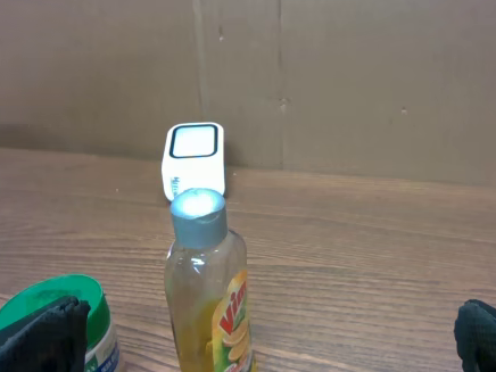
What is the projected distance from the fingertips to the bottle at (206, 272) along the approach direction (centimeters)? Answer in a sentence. The approach-axis offset between the TCP and the bottle at (206, 272) is 9.9 centimeters.
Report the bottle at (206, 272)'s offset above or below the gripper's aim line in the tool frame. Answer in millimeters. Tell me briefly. You'd move 64 millimeters down.
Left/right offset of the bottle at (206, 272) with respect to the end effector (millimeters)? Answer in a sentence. The lateral shift required before the jaws line up with the bottle at (206, 272) is 43 millimeters left.
